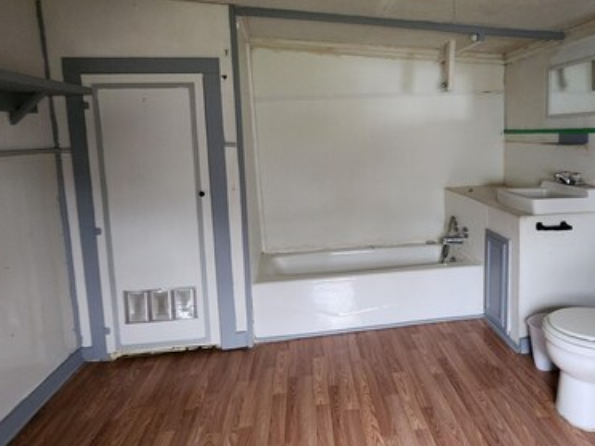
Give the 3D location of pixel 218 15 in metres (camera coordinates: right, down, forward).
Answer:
(-0.42, -1.17, 2.06)

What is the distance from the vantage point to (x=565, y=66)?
219cm

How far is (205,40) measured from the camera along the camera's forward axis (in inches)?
82.2

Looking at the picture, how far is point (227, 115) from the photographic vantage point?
2.17 meters

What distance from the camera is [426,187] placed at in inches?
119

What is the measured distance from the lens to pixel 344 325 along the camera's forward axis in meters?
2.51

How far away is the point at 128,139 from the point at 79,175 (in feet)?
1.05

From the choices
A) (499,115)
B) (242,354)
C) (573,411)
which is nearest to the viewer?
(573,411)

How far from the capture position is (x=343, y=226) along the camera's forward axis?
3.08 metres

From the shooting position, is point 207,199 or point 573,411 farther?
point 207,199

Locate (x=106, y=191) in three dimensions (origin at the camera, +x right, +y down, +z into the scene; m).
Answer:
(-1.02, -0.20, 2.29)

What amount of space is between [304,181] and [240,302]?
1.07 m

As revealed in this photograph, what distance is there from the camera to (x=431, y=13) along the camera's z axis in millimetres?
1981

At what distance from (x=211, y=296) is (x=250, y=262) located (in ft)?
0.95

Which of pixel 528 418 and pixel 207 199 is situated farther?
pixel 207 199

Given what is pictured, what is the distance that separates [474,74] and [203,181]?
2318mm

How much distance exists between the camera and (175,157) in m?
2.24

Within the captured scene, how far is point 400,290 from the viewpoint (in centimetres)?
247

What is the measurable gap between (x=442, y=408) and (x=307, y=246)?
5.22ft

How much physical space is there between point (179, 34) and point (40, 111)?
796 mm

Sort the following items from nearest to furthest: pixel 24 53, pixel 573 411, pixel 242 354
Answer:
pixel 573 411, pixel 24 53, pixel 242 354

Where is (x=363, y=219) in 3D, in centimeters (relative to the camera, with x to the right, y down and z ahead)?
(58, -4, 307)

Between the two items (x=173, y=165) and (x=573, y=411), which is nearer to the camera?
(x=573, y=411)
